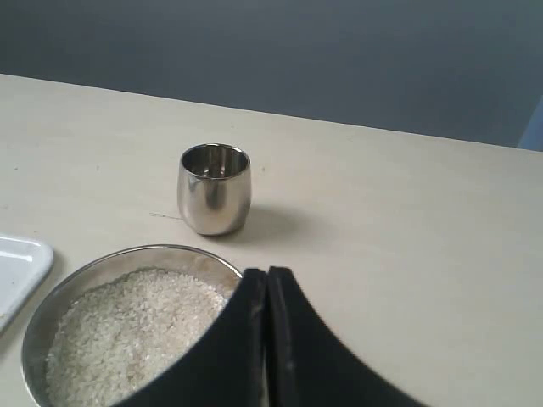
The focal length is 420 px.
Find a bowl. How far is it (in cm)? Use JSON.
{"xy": [50, 313], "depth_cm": 26.4}
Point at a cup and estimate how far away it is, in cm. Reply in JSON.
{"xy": [214, 187], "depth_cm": 37.7}
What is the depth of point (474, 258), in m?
0.433
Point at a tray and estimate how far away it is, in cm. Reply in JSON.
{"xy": [19, 263], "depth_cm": 36.9}
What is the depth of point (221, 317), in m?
0.087
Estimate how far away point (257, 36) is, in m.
0.809
